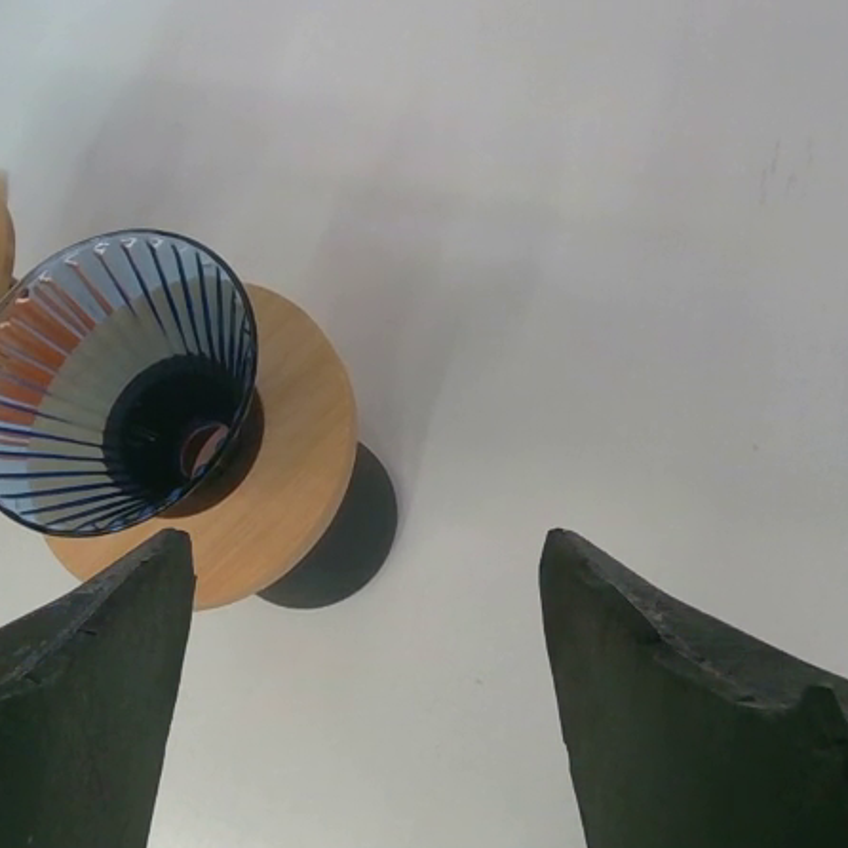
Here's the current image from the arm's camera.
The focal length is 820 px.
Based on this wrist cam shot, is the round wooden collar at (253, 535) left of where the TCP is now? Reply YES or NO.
YES
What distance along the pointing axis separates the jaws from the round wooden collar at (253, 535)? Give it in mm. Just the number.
65
